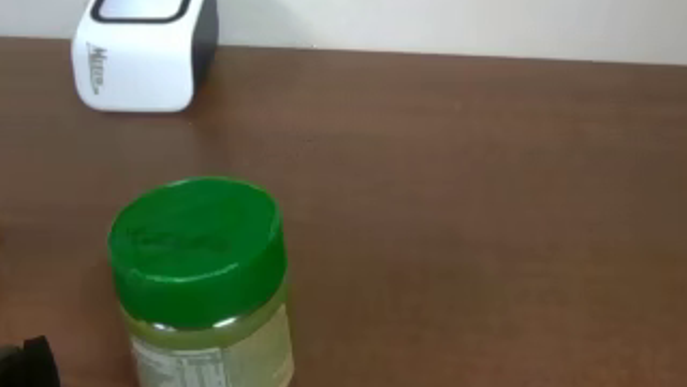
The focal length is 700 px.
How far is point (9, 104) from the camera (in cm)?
54.7
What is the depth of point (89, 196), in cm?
43.6
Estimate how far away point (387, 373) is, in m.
0.313
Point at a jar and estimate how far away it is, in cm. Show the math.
Location: (198, 252)
Edges: (122, 316), (284, 292)
Apparent size = sqrt((284 - 122)^2 + (316 - 292)^2) = 164 px
True size ≈ 6.0 cm
Distance from the camera = focal length * true size / apparent size = 700 * 6.0 / 164 = 25.6 cm
